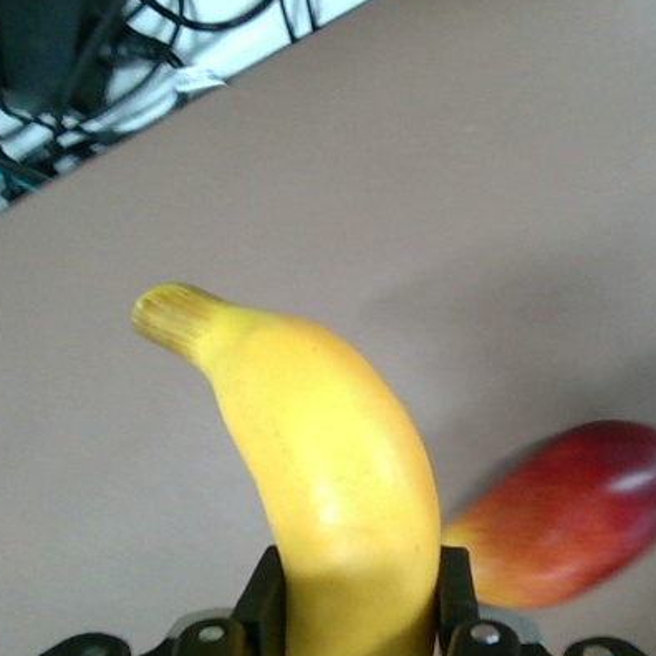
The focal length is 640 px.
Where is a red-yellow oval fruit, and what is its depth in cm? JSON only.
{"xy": [595, 496], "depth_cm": 27.3}
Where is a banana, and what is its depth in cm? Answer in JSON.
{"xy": [327, 441], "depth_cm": 13.7}
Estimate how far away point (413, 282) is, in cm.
33.9
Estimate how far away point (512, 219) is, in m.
0.334
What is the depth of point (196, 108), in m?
0.354
